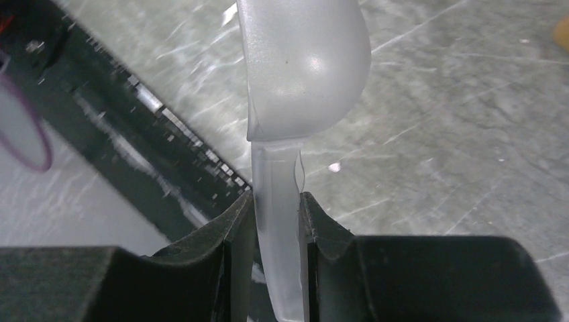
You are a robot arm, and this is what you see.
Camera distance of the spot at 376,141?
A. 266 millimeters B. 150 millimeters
A
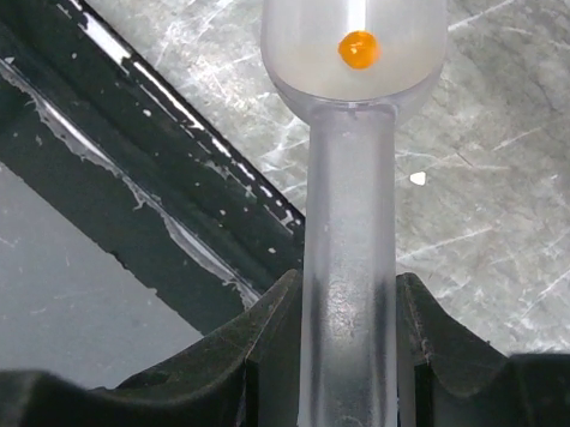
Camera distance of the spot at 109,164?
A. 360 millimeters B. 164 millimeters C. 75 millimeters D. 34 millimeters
A
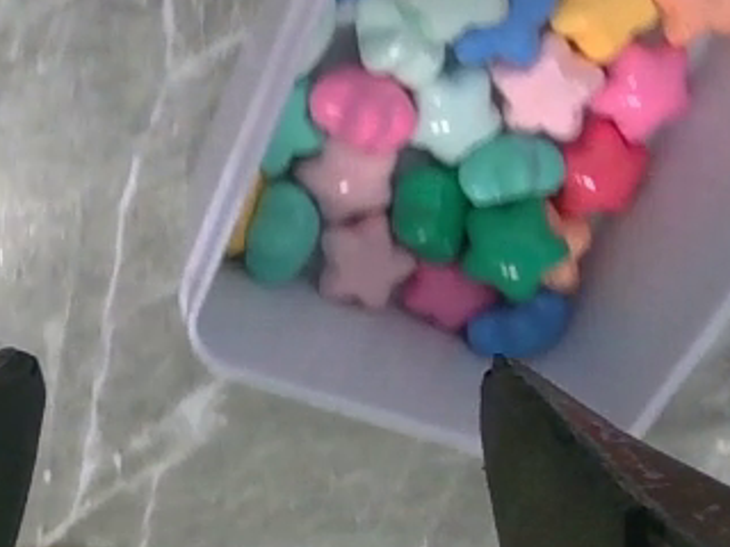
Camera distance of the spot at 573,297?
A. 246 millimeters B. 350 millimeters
A
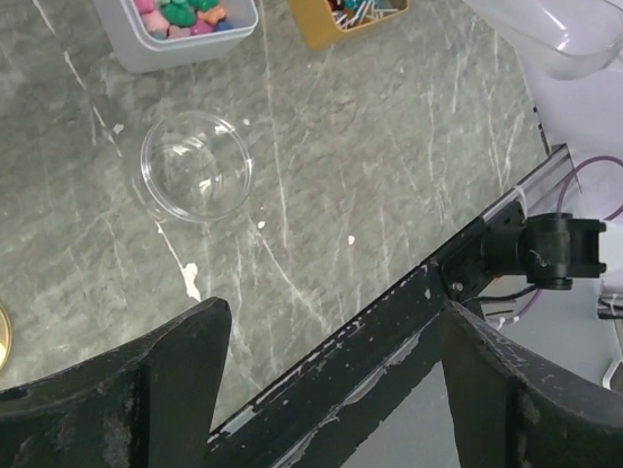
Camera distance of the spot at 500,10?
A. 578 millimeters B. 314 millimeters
B
